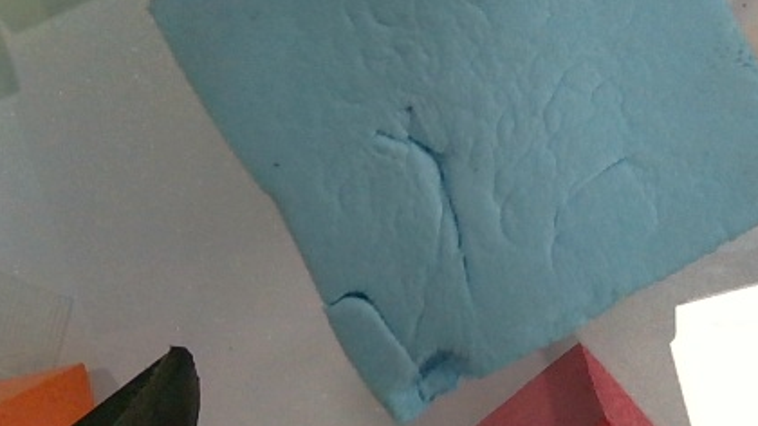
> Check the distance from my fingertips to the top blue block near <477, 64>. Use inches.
1.7 in
